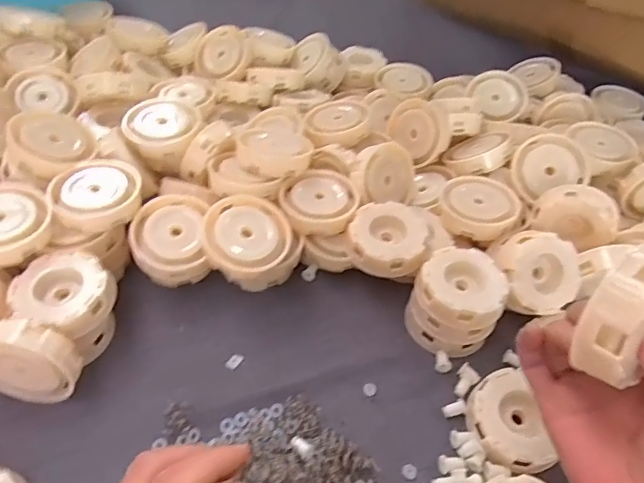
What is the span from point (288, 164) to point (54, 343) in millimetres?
225

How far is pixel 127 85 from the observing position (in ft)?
1.58

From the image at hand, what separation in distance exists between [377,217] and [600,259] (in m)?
0.18

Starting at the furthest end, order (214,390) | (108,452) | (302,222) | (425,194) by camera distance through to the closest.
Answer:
1. (425,194)
2. (302,222)
3. (214,390)
4. (108,452)

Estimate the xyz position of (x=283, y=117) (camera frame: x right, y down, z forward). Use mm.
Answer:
(-39, -125, 491)

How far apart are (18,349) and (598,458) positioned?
1.113 ft

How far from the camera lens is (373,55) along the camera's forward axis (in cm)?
61.9

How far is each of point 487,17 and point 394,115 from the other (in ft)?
1.04

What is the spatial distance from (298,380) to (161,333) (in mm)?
117

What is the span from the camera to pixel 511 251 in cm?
38.5

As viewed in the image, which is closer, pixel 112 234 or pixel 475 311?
pixel 475 311

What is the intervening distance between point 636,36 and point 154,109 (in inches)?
21.73

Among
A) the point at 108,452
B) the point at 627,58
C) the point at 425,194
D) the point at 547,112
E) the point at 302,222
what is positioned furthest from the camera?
the point at 627,58

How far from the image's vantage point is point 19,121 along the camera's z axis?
1.301 feet

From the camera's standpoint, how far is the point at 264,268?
37.4cm

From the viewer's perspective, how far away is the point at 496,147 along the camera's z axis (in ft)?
1.55

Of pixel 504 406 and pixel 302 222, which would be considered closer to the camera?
pixel 504 406

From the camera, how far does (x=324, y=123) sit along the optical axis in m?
0.49

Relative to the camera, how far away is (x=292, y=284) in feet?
1.40

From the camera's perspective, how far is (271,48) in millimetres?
578

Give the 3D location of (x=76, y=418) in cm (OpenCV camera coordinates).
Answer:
(-16.7, 12.1, 33.1)

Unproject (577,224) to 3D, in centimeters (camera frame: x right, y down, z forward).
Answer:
(22.1, -1.5, 42.1)

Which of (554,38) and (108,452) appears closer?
(108,452)
